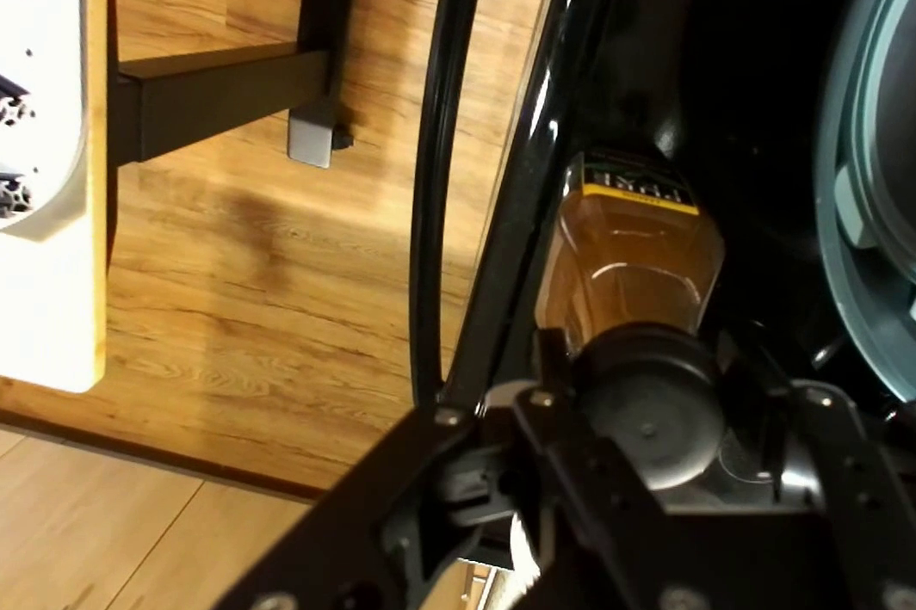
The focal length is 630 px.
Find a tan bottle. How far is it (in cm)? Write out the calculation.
Location: (638, 246)
Opposite edges: (551, 243), (715, 279)
Size in the image = sqrt((715 - 551)^2 + (279 - 243)^2) = 168 px
Physical size ≈ 6.1 cm
Distance from the camera = focal length * physical size / size in the image = 630 * 6.1 / 168 = 22.9 cm
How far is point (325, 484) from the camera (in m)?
1.593
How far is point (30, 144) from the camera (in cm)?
43.7
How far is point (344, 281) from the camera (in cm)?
136.1
